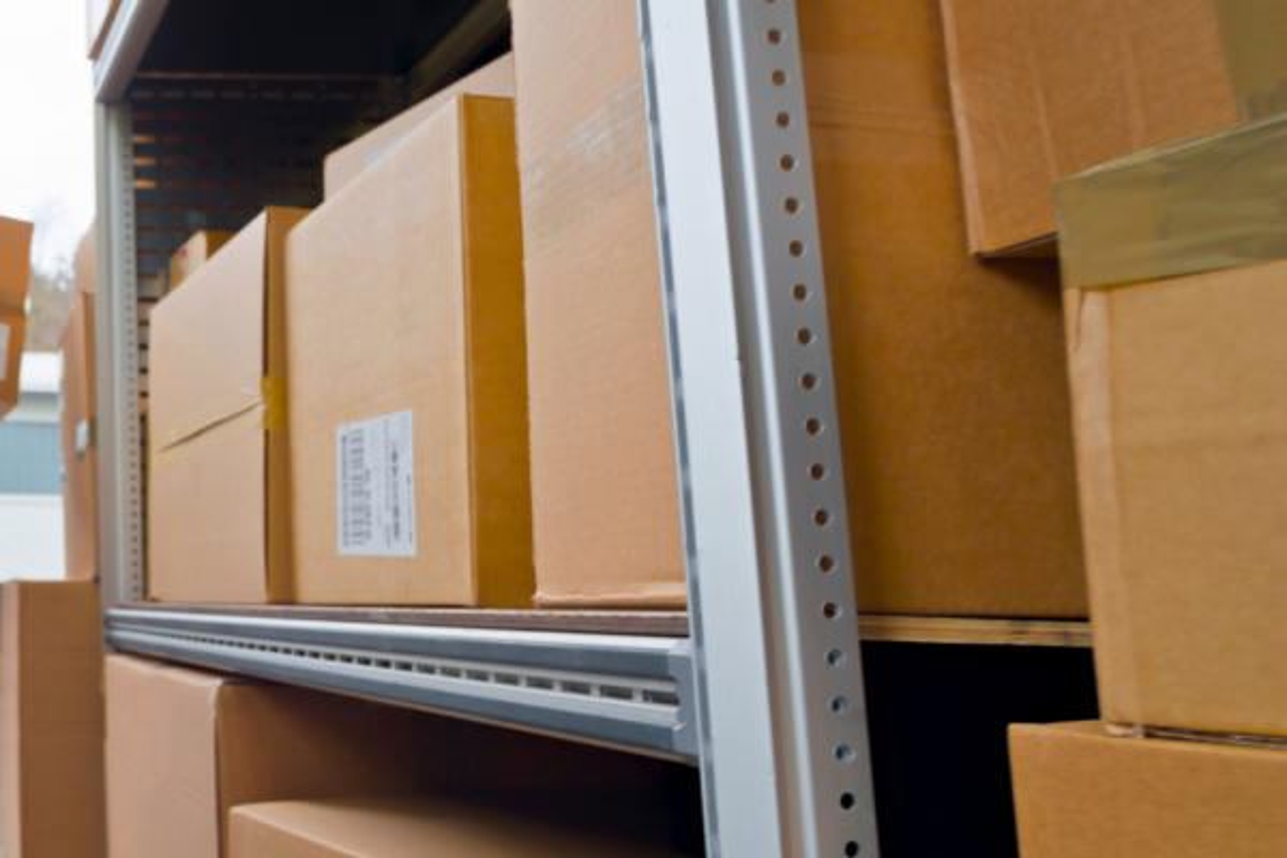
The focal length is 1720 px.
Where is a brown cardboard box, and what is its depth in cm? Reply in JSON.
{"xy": [415, 374], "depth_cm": 154.6}
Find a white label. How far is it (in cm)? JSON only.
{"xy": [376, 487], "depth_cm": 160.8}
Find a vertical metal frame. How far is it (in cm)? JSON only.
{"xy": [116, 367], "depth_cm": 243.2}
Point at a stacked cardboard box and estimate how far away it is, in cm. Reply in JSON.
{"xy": [82, 425], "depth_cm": 250.9}
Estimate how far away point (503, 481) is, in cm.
146.6
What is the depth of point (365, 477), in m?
1.63
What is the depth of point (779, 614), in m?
1.10
